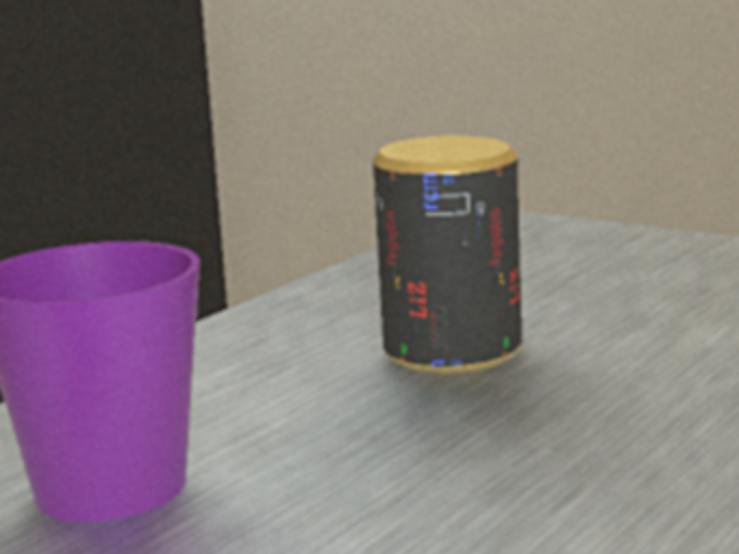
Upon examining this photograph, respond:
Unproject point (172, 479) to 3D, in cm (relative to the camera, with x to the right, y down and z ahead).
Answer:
(-7.9, 8.3, 61.4)

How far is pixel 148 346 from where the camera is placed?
58.2 centimetres

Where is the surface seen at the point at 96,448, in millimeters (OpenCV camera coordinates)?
(-105, 67, 589)

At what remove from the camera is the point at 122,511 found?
0.603 m

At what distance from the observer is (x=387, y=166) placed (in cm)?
71.7

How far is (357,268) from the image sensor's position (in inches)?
36.54

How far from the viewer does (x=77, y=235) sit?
192.5 centimetres

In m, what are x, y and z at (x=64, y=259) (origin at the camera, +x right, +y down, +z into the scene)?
(-0.128, -0.008, 0.641)

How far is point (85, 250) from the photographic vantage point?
2.110ft

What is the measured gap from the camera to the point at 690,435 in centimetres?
63.8

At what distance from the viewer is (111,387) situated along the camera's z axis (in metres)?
0.580

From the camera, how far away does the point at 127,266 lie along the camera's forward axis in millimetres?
644
